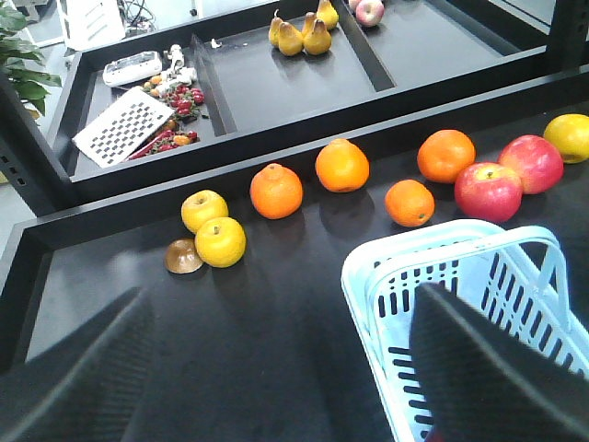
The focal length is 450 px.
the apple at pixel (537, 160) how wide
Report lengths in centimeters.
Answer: 8.7 centimetres
